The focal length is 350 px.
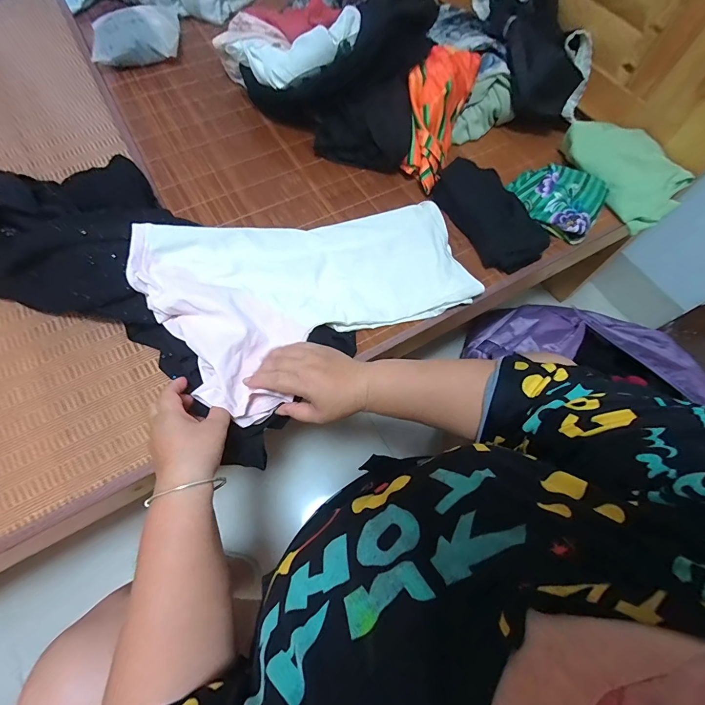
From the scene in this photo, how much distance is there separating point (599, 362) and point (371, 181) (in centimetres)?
62.2

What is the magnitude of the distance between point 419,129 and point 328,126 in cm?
16.5

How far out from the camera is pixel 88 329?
0.510m

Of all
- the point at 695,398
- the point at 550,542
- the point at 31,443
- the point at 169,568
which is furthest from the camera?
the point at 695,398

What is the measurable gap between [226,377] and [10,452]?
0.951ft

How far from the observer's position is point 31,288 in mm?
478

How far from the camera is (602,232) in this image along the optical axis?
683 millimetres

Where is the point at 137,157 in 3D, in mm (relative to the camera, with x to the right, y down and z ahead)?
(-401, -363, 661)

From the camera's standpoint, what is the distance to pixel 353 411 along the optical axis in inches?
15.70

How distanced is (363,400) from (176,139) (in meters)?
0.657

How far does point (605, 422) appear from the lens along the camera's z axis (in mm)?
273

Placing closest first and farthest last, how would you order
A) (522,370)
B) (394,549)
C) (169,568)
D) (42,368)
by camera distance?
(394,549) → (169,568) → (522,370) → (42,368)

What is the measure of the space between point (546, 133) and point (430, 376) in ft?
2.123

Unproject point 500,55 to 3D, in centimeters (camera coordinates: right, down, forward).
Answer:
(27.5, -55.1, 65.8)

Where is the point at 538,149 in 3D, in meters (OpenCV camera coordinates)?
(0.369, -0.404, 0.705)

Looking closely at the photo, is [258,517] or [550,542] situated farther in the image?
[258,517]

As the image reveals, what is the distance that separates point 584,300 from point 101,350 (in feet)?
4.118

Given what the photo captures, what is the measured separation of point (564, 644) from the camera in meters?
0.174

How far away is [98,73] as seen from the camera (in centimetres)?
76.9

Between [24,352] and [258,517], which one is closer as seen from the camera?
[24,352]

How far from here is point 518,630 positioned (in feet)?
0.616

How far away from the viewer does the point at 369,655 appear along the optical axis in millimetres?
186

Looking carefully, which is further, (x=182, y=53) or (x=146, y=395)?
(x=182, y=53)
